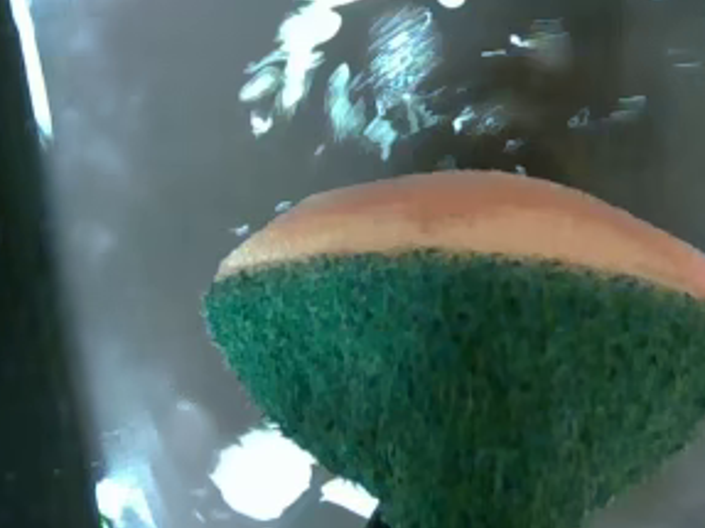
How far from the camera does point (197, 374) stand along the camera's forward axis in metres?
0.186

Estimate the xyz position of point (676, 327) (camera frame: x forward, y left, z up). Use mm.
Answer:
(71, -30, -6)

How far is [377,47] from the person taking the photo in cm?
15.2

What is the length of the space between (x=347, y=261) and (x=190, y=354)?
0.119m

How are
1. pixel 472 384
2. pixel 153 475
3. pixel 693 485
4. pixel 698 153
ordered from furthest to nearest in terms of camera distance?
1. pixel 153 475
2. pixel 693 485
3. pixel 698 153
4. pixel 472 384

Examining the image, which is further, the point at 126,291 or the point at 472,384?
the point at 126,291

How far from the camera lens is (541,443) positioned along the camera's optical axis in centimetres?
6.8

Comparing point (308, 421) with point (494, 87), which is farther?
point (494, 87)

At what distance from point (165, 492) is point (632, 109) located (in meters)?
0.138

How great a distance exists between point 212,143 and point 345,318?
3.97 inches

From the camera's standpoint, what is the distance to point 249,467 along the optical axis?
192mm

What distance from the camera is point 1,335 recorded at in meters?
0.169

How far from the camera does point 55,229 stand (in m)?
0.179

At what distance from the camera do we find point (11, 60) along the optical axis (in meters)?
0.165

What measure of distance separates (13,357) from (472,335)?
130mm

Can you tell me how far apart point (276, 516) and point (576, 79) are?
12.2 cm

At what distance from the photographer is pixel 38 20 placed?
163 mm

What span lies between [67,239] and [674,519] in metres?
0.147

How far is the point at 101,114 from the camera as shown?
168 millimetres

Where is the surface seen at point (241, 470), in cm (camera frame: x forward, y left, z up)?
(19.3, 2.5, -4.8)

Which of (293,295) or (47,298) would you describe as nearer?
(293,295)

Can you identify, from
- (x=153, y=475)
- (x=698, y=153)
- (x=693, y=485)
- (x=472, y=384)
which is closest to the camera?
(x=472, y=384)

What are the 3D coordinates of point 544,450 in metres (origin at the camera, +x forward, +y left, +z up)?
(0.068, -0.017, -0.016)
